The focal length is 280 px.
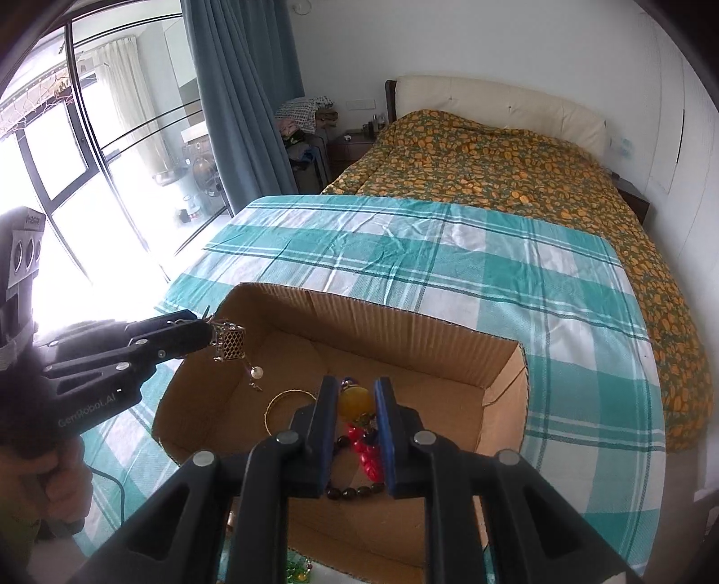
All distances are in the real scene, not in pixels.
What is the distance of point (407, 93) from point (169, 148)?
7.827ft

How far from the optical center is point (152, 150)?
6.313 feet

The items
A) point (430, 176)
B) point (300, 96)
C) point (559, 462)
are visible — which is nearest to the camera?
point (559, 462)

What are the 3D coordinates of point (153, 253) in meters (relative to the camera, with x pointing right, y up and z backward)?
(-1.243, 0.359, -1.354)

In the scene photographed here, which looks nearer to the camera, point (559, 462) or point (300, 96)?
point (559, 462)

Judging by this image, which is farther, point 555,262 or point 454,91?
point 454,91

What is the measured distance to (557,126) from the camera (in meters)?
1.213

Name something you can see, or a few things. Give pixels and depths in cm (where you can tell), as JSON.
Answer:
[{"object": "amber bead", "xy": [356, 402], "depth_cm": 10.4}, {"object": "gold bangle", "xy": [281, 404]}, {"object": "dark bead bracelet", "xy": [355, 492]}]

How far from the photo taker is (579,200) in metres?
1.006

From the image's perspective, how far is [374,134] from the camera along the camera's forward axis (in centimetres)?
199.0

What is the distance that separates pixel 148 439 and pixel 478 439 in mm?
402

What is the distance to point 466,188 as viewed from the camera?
1146 millimetres

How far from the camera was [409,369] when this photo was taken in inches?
11.43

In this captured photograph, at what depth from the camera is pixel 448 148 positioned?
1434 millimetres

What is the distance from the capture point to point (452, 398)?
0.854 feet

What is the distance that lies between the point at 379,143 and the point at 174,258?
63.22 inches

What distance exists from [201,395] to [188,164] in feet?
8.900

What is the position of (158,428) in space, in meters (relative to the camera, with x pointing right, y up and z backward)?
(-0.189, -0.113, -0.199)
